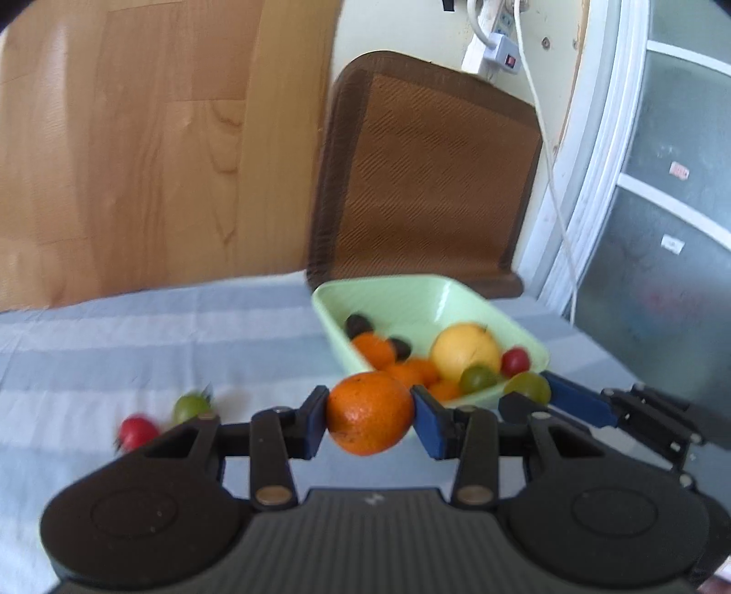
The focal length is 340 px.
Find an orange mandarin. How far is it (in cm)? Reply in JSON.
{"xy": [369, 414], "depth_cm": 13.1}
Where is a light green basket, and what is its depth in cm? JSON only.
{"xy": [411, 297], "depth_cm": 36.8}
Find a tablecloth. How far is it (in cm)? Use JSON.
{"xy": [137, 347], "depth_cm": 26.3}
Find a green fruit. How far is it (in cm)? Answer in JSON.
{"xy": [528, 387], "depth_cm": 17.3}
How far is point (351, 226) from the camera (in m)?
0.422
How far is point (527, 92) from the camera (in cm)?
42.0
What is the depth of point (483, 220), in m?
0.516
